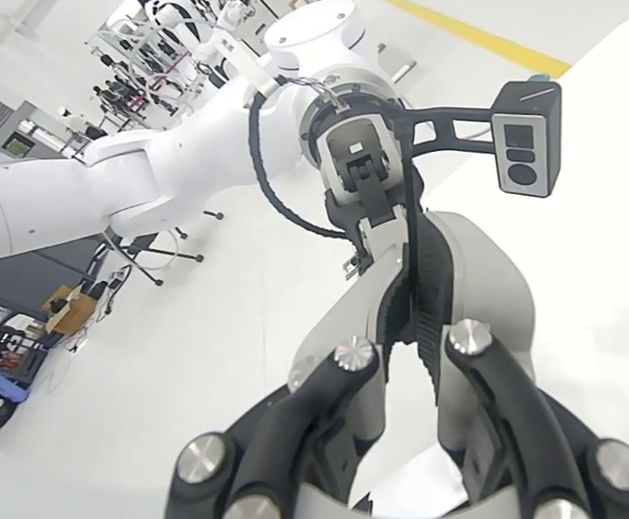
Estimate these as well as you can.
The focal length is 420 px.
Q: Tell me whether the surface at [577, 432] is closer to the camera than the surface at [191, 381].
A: yes
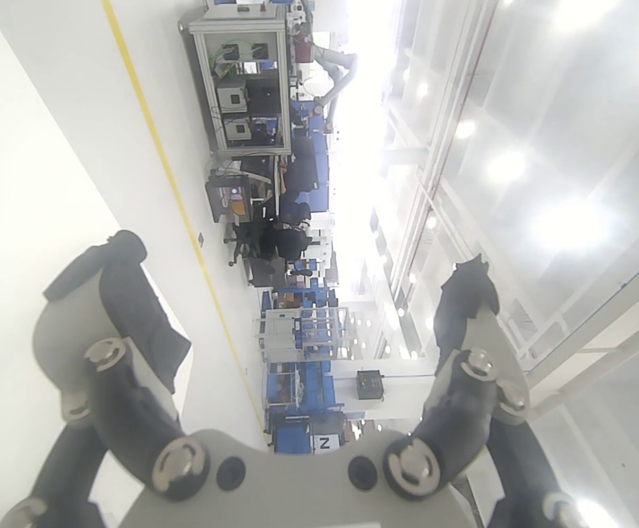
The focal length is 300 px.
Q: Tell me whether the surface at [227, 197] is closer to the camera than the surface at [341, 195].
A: yes
